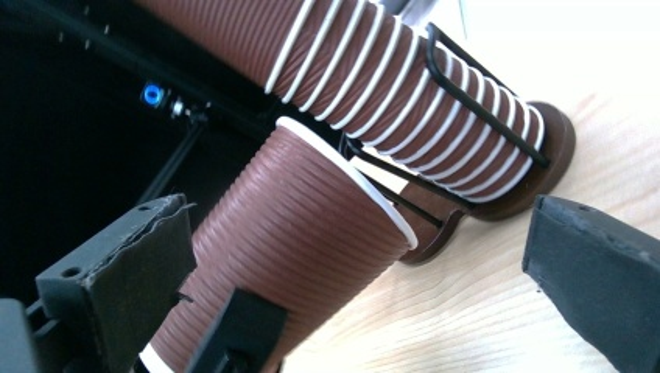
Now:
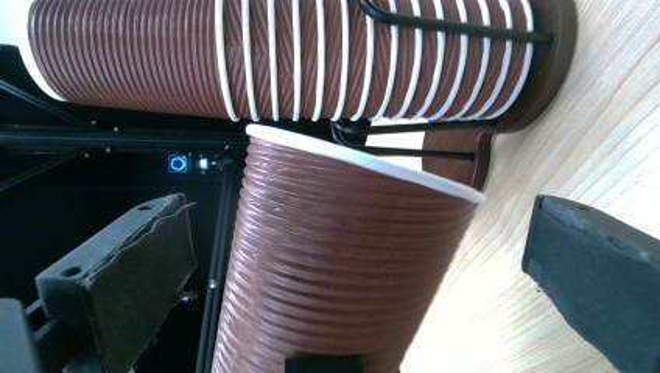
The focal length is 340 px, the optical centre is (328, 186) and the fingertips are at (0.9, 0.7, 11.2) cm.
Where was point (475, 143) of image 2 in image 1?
[447, 215]
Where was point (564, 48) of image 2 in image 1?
[553, 176]
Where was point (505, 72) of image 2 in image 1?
[503, 171]
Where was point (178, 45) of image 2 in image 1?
[263, 3]
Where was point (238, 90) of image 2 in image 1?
[290, 70]
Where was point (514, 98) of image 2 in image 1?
[498, 195]
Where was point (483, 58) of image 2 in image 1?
[493, 151]
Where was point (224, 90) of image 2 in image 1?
[278, 63]
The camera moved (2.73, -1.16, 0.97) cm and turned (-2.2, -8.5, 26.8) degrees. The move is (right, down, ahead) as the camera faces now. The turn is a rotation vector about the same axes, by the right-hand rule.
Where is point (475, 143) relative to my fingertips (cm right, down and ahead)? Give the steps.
Match in image 1: (447, 215)
Lens distortion: small
With the camera's turn undone = (447, 215) rotated by (2.2, 8.5, -26.8) degrees = (503, 131)
Parallax in x = 503 - 475 = 28 px
Pixels from centre = 503 - 328 = 175 px
Depth = (focal length · move right - pixels from centre · move ahead) / parallax = (340 · 2.73 - 175 · 0.97) / 28 = (928.2 - 169.75) / 28 = 758.45 / 28 = 27.1 cm
Right of the camera = (x - centre x) · depth / focal length = (475 - 328) · 27.1 / 340 = 11.7 cm
Down from the camera = (y - centre y) · depth / focal length = (143 - 186) · 27.1 / 340 = -3.4 cm
Offset = (right, down, depth) - fingertips = (11.7, -3.4, 27.1) - (0.9, 0.7, 11.2) = (10.8, -4.1, 15.9) cm
Between the fingers? no
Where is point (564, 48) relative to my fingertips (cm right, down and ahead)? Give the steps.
Match in image 1: (553, 176)
Lens distortion: small
With the camera's turn undone = (553, 176) rotated by (2.2, 8.5, -26.8) degrees = (597, 36)
Parallax in x = 597 - 564 = 33 px
Pixels from centre = 597 - 328 = 269 px
Depth = (focal length · move right - pixels from centre · move ahead) / parallax = (340 · 2.73 - 269 · 0.97) / 33 = (928.2 - 260.93) / 33 = 667.27 / 33 = 20.2 cm
Right of the camera ≈ 14.2 cm
Down from the camera ≈ -8.3 cm
Offset = (right, down, depth) - fingertips = (14.2, -8.3, 20.2) - (0.9, 0.7, 11.2) = (13.3, -9.0, 9.0) cm
Between the fingers? no
